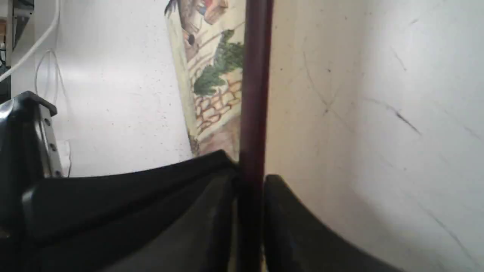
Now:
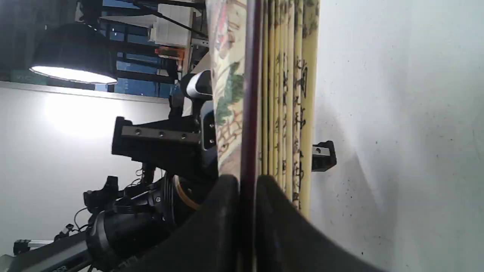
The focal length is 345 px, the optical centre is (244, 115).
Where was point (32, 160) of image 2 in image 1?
out of view
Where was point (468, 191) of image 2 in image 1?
[302, 131]
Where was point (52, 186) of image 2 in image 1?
out of view
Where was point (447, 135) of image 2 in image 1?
[275, 65]
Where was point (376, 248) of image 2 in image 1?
hidden
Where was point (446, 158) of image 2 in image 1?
[276, 94]
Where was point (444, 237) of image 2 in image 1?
hidden
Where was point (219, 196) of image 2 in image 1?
on the gripper
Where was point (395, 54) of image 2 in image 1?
out of view
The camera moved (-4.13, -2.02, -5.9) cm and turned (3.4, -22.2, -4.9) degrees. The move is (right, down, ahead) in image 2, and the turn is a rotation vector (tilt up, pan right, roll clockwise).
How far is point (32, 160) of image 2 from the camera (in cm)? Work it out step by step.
Match in image 1: out of view, so can't triangulate
Depth ≈ 235.7 cm
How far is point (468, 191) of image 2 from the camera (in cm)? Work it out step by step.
Match in image 1: (302, 131)
Lens distortion: small
With the camera's turn undone = (302, 131) rotated by (-3.4, 22.2, 4.9) degrees = (455, 168)
Parallax in y = 168 − 191 = -23 px
Pixels from centre = 168 − 115 = 53 px
Depth = (focal length × move down − pixels from centre × move ahead) ÷ parallax = (345 × (-2.02) − 53 × (-5.9)) ÷ (-23) = (-696.9 − (-312.7)) ÷ (-23) = -384.2 ÷ (-23) = 16.7 cm
